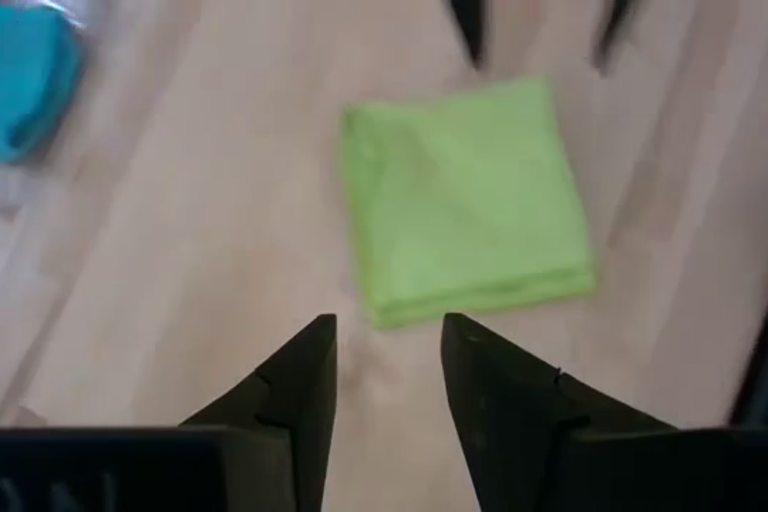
How wide is the green towel at pixel 468,221, so I know how far to open the claw, in m? Leave out the unit. 0.157
